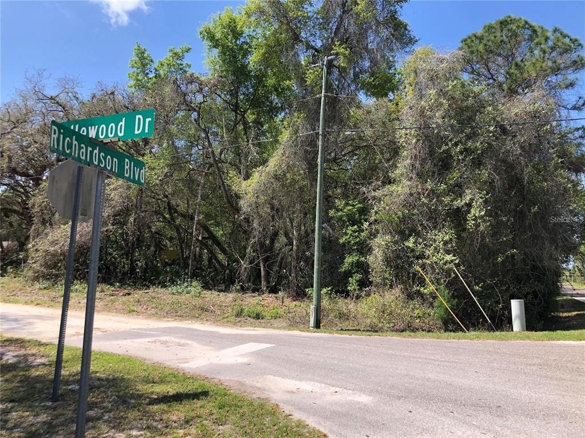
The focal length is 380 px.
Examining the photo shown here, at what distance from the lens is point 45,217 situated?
22.6 m

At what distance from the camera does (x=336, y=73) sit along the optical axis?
1820 centimetres

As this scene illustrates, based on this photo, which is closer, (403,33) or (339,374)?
(339,374)

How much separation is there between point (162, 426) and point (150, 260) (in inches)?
865

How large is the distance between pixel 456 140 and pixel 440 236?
12.0 ft

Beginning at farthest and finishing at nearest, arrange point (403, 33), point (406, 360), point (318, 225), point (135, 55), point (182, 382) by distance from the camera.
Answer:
point (135, 55) → point (403, 33) → point (318, 225) → point (406, 360) → point (182, 382)

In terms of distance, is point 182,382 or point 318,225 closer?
point 182,382

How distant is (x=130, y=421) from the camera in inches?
167

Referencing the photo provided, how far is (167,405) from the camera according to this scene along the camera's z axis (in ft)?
15.5

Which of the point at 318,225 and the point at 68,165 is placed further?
the point at 318,225

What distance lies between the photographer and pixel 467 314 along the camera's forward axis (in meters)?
13.8

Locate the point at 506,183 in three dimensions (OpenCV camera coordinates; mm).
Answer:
(7628, -1273, 13719)

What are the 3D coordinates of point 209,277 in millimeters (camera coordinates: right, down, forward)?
(-5262, 3707, 24359)

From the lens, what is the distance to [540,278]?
14383mm

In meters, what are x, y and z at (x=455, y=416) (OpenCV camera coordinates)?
(1.96, 2.37, 4.62)

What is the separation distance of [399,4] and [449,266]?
42.5ft

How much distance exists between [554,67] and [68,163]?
2227 cm

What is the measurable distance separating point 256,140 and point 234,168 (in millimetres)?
2260

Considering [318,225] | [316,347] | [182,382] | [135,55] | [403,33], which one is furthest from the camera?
[135,55]

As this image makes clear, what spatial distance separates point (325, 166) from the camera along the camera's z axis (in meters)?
18.9

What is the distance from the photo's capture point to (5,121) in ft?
75.6

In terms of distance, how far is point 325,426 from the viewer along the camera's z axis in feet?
14.3

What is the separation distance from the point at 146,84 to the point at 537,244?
886 inches
